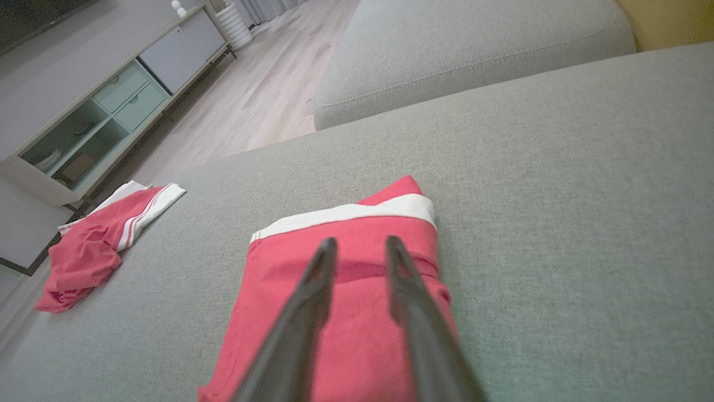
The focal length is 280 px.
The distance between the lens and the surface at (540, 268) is 17.7 centimeters.
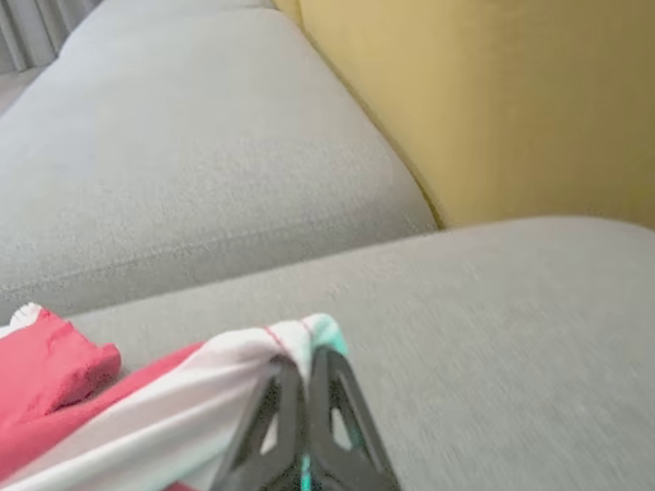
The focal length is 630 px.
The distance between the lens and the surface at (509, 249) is 39.4 centimeters.
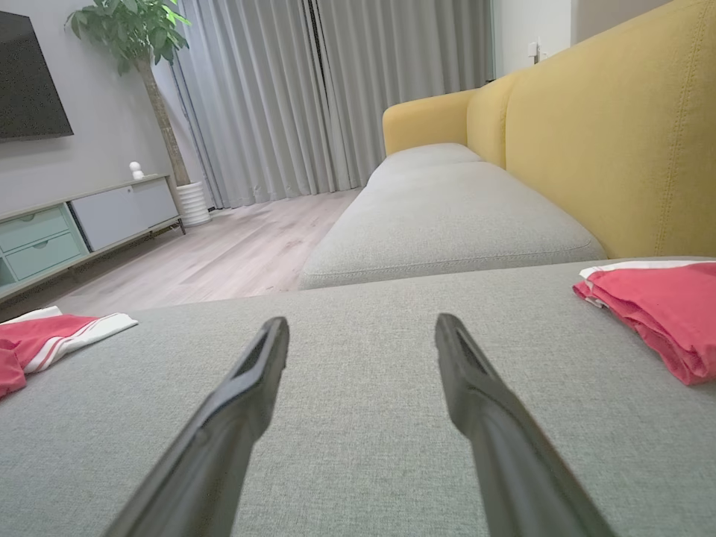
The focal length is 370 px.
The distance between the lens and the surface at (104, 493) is 22.7 centimeters.
